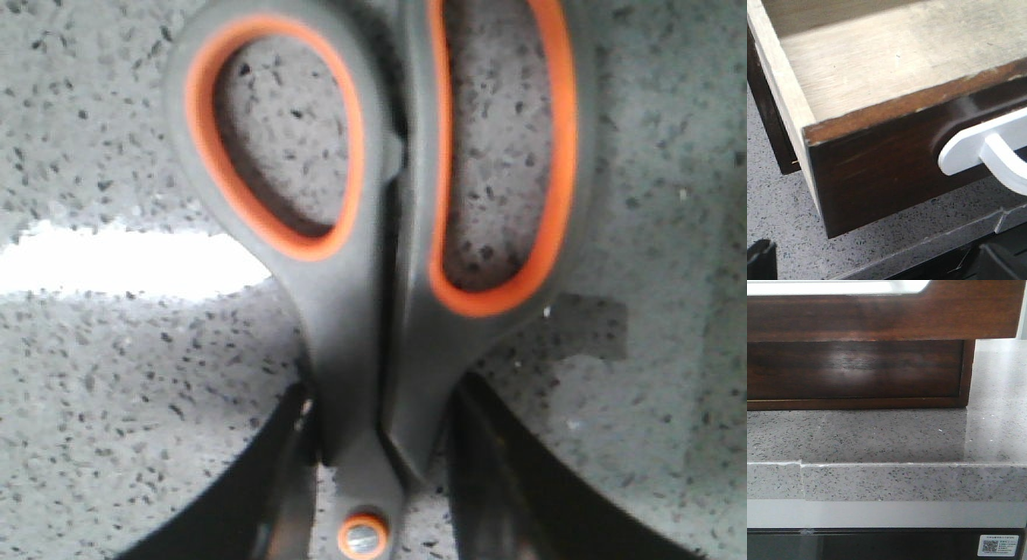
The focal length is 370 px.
State the up/down offset of the drawer located at (878, 171) from the gripper's pointing line in the tool frame. No need to be exact. Don't use digits.
Fourteen millimetres up

distance left right from fingers to the drawer located at (878, 171)? No need to be exact. Don't use digits.
One millimetre right

